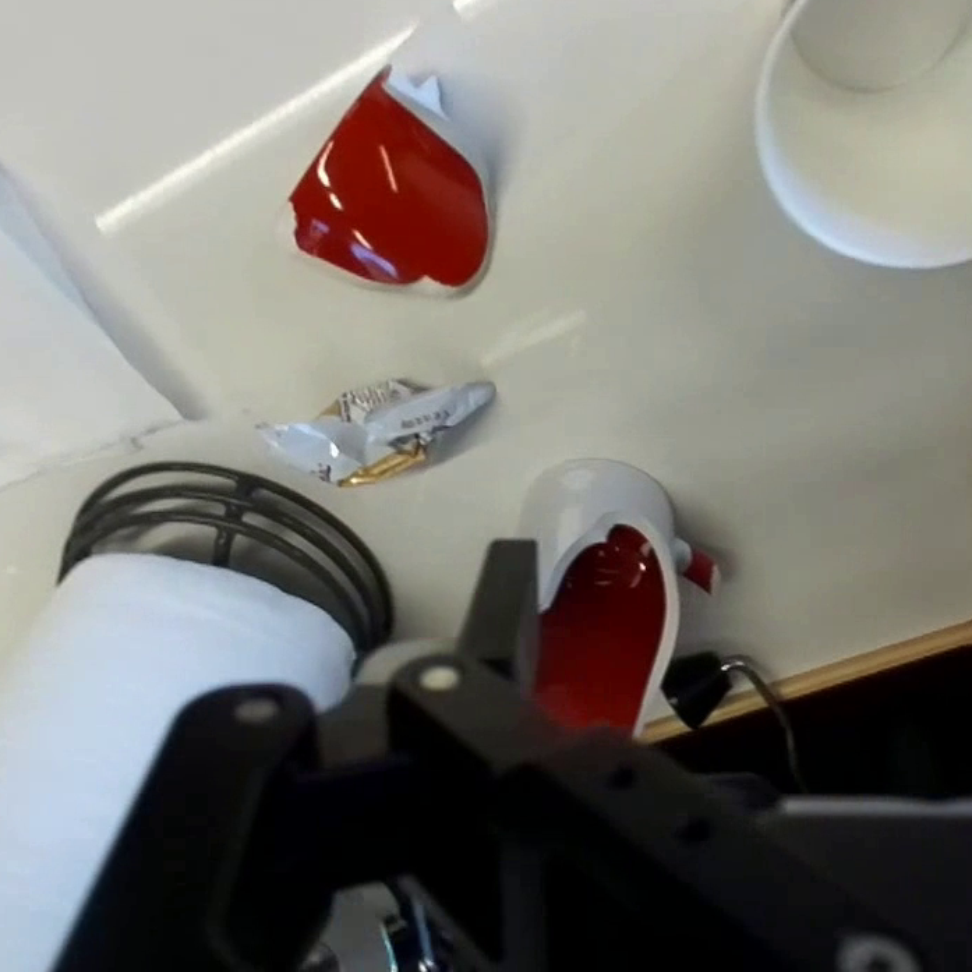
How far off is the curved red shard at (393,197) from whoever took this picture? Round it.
0.37m
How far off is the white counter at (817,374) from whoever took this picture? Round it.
0.43m
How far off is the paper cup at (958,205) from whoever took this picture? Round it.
0.34m
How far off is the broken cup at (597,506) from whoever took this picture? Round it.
0.44m
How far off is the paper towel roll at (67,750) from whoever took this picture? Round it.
0.38m
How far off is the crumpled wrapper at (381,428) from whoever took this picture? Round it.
0.41m
